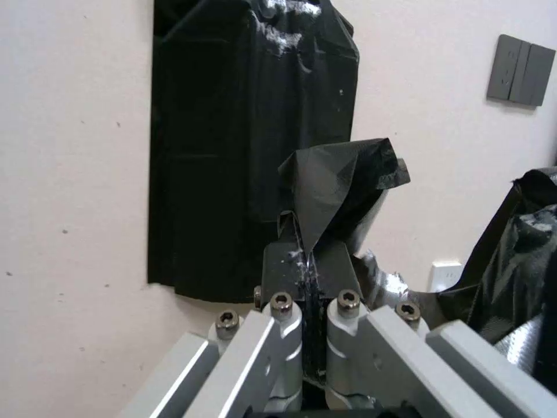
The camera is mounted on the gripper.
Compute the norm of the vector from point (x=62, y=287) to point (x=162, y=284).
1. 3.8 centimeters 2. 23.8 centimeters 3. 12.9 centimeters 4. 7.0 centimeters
3
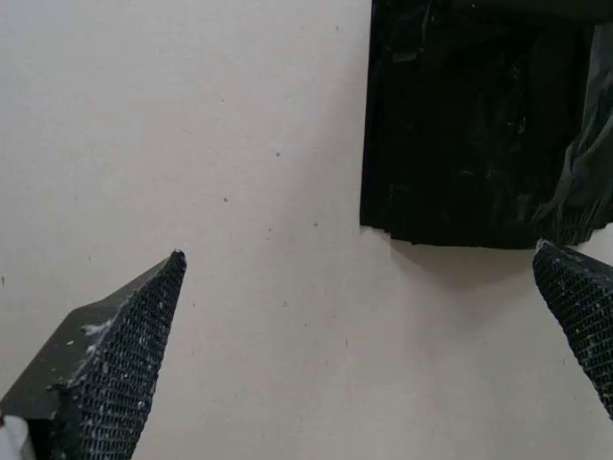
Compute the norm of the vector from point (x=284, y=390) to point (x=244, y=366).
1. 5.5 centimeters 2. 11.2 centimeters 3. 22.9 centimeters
1
